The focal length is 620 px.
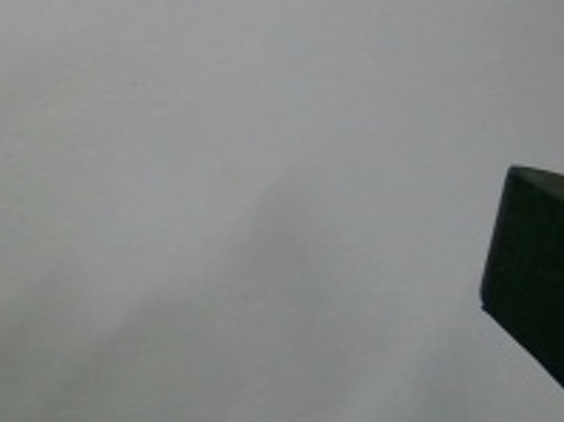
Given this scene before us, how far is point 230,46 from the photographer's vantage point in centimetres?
17.5

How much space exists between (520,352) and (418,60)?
8.8cm

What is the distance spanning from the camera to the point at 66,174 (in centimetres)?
13.9

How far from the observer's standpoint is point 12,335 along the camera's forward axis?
118 millimetres

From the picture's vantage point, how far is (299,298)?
0.143m

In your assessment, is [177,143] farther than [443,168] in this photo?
No

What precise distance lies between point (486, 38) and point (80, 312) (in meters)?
0.155

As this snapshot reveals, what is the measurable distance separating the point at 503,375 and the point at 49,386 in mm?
101

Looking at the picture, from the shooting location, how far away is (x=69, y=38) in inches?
6.23

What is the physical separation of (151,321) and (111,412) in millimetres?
20

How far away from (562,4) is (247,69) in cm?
12.3

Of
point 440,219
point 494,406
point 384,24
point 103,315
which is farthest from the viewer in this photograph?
point 384,24

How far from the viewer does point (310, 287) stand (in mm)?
145

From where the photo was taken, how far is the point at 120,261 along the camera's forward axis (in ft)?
0.436

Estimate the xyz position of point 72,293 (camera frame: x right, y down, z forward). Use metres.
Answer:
(-0.045, 0.018, 0.126)

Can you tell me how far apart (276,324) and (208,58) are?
0.077 meters

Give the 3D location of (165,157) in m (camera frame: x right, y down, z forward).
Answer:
(-0.029, -0.013, 0.150)

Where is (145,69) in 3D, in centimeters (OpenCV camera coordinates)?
(-3.7, -3.8, 16.1)

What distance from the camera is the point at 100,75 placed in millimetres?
156

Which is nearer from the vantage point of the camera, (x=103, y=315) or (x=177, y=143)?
(x=103, y=315)

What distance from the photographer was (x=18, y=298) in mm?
121

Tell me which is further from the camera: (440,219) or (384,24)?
(384,24)

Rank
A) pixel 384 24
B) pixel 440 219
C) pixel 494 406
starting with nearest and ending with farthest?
pixel 494 406, pixel 440 219, pixel 384 24
